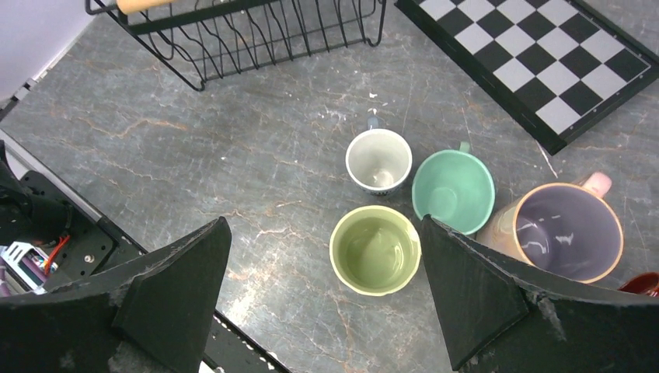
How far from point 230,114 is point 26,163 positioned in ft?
1.090

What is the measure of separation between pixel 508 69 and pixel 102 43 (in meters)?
0.633

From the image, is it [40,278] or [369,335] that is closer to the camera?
[369,335]

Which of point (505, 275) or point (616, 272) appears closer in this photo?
point (505, 275)

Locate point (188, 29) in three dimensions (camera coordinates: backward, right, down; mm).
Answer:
(-549, -229, -261)

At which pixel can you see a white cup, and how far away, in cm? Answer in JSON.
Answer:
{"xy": [378, 159], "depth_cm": 40.6}

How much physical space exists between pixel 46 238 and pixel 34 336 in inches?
19.64

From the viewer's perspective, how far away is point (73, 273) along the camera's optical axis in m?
0.441

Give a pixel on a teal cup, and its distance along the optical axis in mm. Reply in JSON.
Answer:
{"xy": [453, 190], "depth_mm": 411}

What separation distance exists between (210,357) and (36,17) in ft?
2.124

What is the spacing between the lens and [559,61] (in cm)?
41.0

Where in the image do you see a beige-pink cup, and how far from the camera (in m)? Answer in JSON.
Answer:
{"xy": [563, 231], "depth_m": 0.344}

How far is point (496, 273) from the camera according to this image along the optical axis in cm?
8.4

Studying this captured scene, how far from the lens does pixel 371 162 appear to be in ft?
1.331

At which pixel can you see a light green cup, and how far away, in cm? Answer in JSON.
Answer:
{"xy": [375, 249], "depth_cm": 40.4}

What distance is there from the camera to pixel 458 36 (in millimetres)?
438

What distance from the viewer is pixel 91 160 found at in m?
0.502

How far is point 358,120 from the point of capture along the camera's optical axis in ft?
1.521

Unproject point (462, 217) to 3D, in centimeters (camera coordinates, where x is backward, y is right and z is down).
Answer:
(-38.5, 15.5, 3.5)

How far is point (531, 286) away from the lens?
0.240ft

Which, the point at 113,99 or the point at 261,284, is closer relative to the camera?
the point at 261,284
